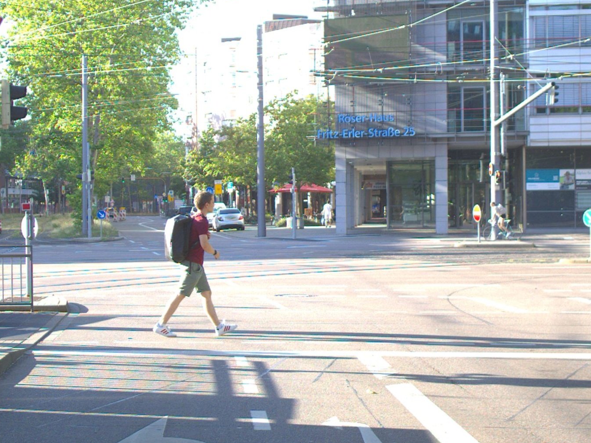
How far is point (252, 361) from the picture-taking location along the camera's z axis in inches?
585

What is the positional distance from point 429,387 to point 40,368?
3.66 meters

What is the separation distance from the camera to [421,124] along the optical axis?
74234 millimetres

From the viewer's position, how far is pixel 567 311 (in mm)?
22741

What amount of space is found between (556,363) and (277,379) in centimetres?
322

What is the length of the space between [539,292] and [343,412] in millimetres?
16668

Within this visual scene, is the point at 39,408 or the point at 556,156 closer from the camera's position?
the point at 39,408

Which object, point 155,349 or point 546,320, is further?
point 546,320

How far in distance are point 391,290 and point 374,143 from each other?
4913cm

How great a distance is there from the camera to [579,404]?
1186 cm

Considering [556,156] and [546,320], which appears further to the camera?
[556,156]

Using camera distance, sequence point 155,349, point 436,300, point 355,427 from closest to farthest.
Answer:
point 355,427, point 155,349, point 436,300

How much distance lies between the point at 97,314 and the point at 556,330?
6.44 meters

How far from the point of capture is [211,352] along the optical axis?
621 inches

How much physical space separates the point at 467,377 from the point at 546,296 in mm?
12689

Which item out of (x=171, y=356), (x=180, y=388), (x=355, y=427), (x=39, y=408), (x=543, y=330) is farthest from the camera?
(x=543, y=330)

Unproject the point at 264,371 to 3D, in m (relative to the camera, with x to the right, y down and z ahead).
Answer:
(-0.29, 1.39, 13.98)

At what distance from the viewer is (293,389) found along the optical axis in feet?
41.0

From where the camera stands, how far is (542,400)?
478 inches

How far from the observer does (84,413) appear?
10.9m

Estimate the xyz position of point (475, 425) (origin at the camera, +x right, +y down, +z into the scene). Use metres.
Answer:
(1.28, 1.45, 10.78)

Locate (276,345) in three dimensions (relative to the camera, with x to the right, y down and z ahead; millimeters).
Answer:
(-207, 1371, 16746)

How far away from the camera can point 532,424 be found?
35.4 ft
